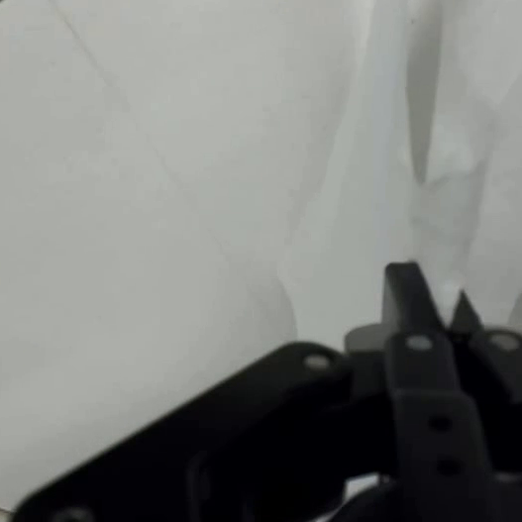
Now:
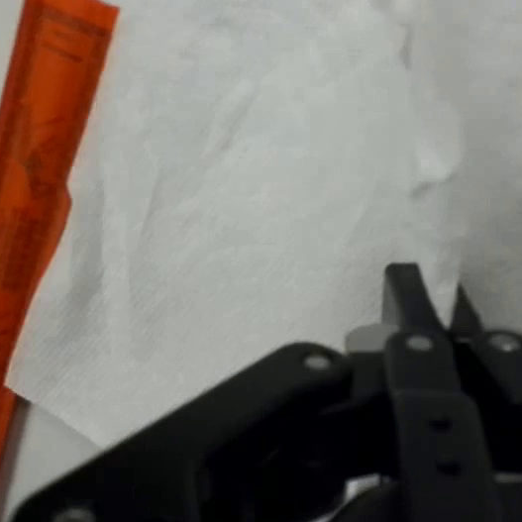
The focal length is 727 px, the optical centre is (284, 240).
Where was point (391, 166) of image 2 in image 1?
[142, 274]
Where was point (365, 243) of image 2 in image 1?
[134, 311]
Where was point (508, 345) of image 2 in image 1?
on the gripper
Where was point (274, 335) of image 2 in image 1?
[90, 359]
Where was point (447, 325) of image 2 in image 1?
on the gripper
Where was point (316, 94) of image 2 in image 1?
[93, 235]
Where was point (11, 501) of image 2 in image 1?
out of view
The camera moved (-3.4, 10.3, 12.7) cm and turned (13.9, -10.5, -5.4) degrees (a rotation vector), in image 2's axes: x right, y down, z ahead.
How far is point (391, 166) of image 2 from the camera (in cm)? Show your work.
Match in image 1: (142, 274)
Lens distortion: small
Corrected for the turn = (142, 274) rotated by (-13.9, 10.5, 5.4) degrees = (263, 446)
Shift in y = 446 - 166 = 280 px
Pixels from centre = 446 - 240 = 206 px
Depth = (focal length · move down - pixels from centre · move ahead) / shift = (727 · 10.3 - 206 · 12.7) / 280 = (7488.1 - 2616.2) / 280 = 4871.9 / 280 = 17.4 cm
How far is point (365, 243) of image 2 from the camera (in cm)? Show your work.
Match in image 1: (134, 311)
Lens distortion: small
Corrected for the turn = (134, 311) rotated by (-13.9, 10.5, 5.4) degrees = (251, 485)
Shift in y = 485 - 243 = 242 px
Pixels from centre = 485 - 240 = 245 px
Depth = (focal length · move down - pixels from centre · move ahead) / shift = (727 · 10.3 - 245 · 12.7) / 242 = (7488.1 - 3111.5) / 242 = 4376.6 / 242 = 18.1 cm
